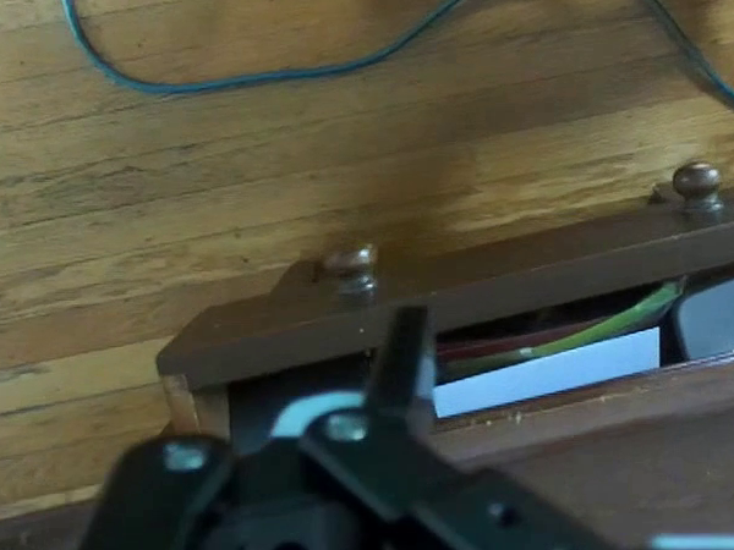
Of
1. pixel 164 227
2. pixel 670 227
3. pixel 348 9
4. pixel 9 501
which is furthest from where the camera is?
pixel 9 501

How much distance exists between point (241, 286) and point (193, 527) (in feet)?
3.257

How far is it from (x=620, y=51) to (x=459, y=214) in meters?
0.268

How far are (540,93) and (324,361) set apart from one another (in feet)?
2.106

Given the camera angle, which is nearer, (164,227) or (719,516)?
(719,516)

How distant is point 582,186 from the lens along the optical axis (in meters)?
1.035

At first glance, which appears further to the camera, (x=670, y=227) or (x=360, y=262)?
(x=360, y=262)

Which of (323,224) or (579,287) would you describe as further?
(323,224)

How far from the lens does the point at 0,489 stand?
1.157 metres

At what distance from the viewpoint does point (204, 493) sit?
10.7 centimetres

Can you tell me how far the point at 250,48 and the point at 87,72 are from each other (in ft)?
0.594

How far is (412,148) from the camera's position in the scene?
1.040 m

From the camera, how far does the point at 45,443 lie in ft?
3.743

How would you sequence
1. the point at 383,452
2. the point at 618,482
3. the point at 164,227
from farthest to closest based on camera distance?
the point at 164,227 > the point at 618,482 > the point at 383,452

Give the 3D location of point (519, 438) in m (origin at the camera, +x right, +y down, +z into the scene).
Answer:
(0.064, 0.068, 0.373)

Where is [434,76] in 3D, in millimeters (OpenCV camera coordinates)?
(78, -229, 1022)

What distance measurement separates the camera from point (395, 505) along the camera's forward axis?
99mm

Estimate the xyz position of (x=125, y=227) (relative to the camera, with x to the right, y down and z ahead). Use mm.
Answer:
(-272, -55, 1082)

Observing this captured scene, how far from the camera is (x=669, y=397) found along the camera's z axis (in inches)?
14.34

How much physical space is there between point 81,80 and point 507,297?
2.526 feet

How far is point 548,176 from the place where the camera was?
40.77 inches

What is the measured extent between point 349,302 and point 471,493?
359 mm

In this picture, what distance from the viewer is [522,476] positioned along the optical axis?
0.399 m
